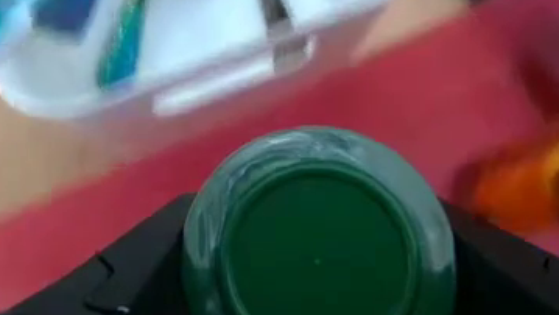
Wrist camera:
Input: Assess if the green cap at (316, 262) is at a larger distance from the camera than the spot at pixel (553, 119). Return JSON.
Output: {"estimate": false}
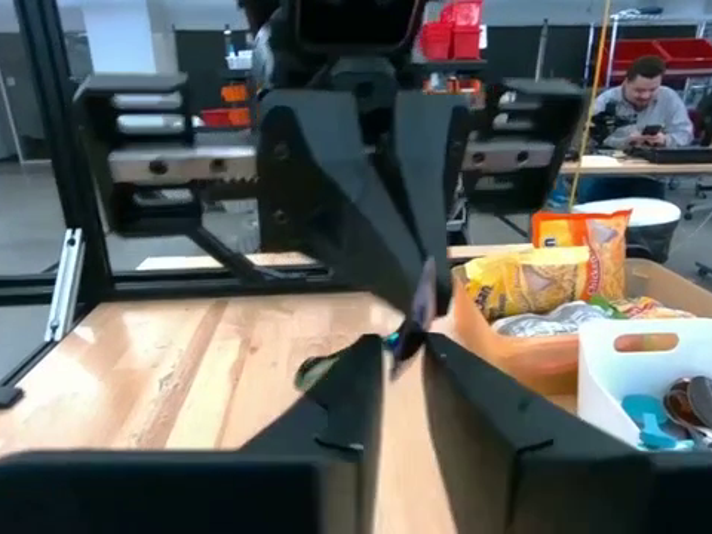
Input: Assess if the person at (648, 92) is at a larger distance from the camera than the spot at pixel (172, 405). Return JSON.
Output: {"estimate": true}
